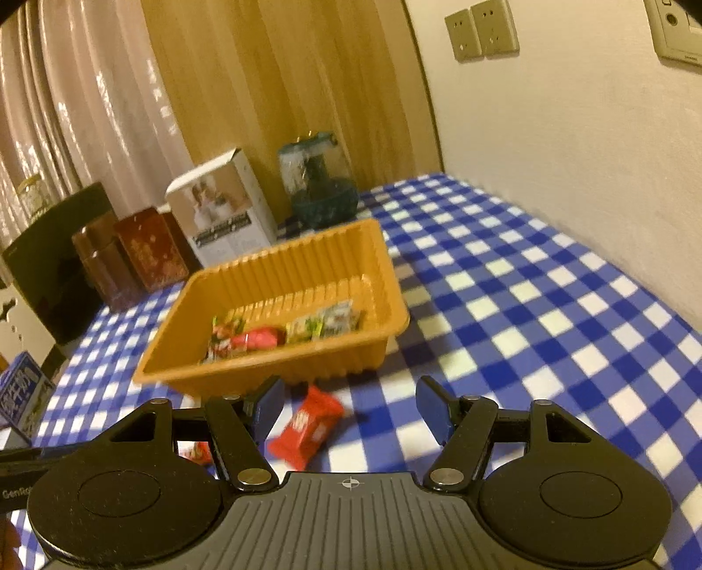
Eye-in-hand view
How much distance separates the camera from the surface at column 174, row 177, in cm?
About 132.7cm from the camera.
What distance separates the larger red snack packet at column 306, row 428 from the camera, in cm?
Looks like 23.2cm.
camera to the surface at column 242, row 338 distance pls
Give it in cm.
I'd estimate 31.9cm.
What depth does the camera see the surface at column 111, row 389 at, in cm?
Maybe 37.5cm.
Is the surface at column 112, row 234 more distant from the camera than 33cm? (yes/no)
Yes
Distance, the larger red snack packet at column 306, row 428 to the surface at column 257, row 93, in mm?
About 598mm.
